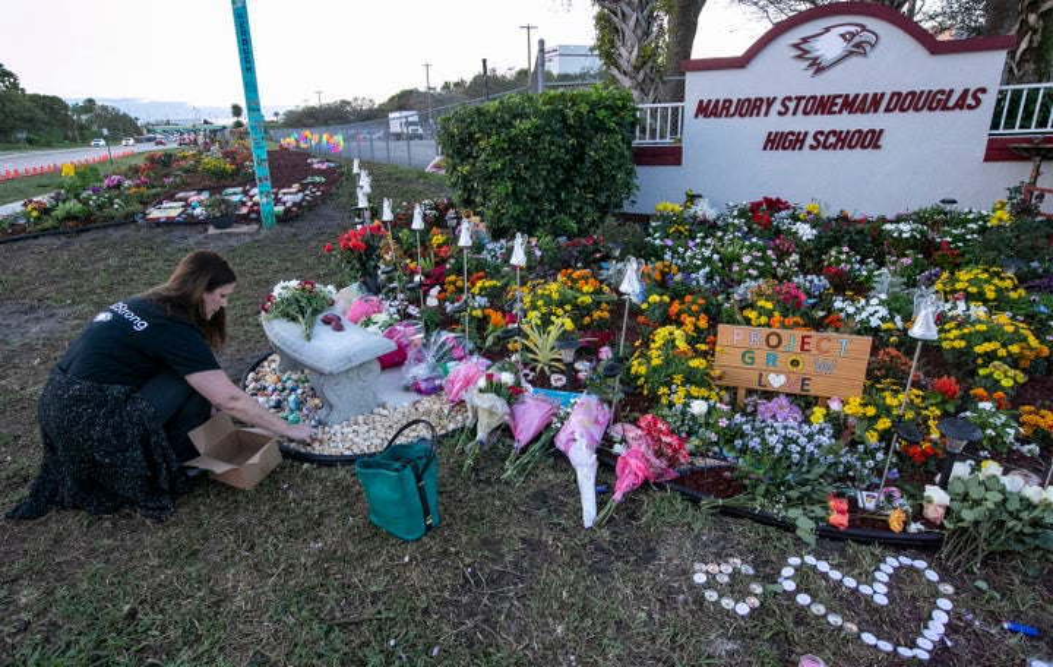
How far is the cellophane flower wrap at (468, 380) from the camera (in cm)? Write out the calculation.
Edge pixels: (484, 358), (446, 400)
Physical span ≈ 35.7 cm
Apparent span = √((484 - 446)² + (400 - 358)²) = 57 px
Focal length ≈ 590 px
Depth = focal length × physical span / apparent span = 590 × 35.7 / 57 = 369.5 cm
